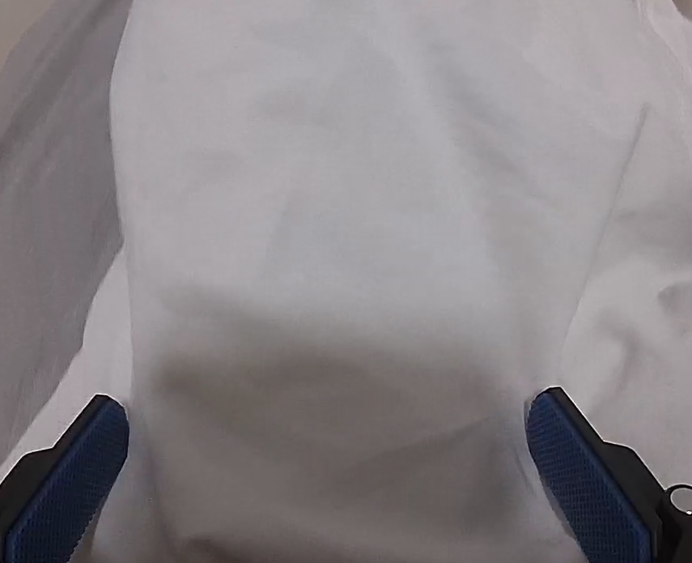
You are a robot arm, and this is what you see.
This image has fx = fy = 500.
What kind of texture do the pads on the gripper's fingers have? A fine grid-like texture
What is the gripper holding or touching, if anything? White fabric
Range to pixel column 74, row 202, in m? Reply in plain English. 0.162m or so.
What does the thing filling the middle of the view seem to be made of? Woven cloth
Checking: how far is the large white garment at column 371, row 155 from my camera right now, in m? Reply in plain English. Looks like 0.128m.
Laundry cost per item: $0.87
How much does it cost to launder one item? It costs $0.87 to launder one item.
